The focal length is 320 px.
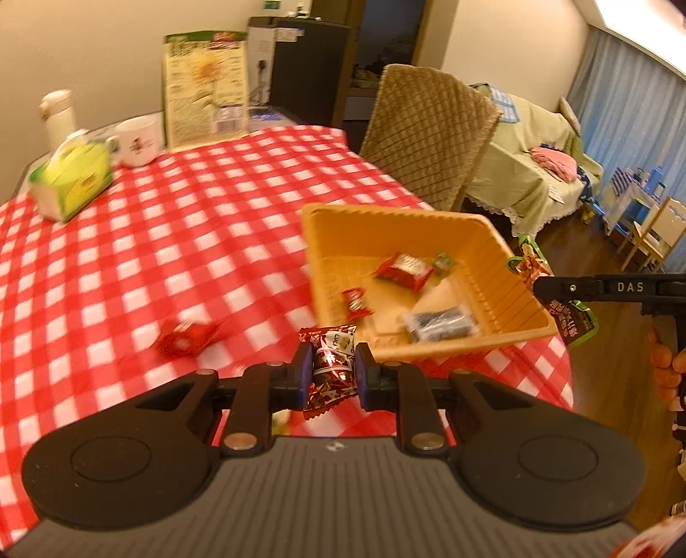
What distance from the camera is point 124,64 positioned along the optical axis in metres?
0.822

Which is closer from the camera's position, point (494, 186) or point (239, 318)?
point (239, 318)

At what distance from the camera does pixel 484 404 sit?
71 mm

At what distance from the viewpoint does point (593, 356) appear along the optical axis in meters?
1.376

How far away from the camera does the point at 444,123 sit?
2.839ft

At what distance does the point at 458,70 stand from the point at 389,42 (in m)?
2.025

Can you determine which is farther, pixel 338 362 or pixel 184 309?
pixel 184 309

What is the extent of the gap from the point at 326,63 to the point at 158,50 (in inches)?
26.06

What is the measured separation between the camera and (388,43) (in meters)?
3.165

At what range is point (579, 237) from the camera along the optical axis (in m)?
2.447

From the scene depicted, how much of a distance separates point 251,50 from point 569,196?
2.624 m

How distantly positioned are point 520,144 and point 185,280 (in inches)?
110.28

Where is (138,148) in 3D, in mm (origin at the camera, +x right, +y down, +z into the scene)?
(-368, -231, 488)

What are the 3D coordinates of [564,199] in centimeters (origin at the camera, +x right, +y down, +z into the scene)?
(186.8, -58.4, 206.2)

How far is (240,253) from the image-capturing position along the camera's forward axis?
0.388 metres

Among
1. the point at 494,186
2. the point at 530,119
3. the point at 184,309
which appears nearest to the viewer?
the point at 184,309

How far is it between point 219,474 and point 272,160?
2.012 feet

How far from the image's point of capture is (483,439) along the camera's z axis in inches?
2.22

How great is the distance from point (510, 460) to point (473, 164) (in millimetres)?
972

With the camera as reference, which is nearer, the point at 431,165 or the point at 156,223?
the point at 156,223

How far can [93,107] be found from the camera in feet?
2.803

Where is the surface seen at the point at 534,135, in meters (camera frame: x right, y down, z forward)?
(1.867, -1.271, 2.374)

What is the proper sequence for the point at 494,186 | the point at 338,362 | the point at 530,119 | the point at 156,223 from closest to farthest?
the point at 338,362, the point at 156,223, the point at 494,186, the point at 530,119
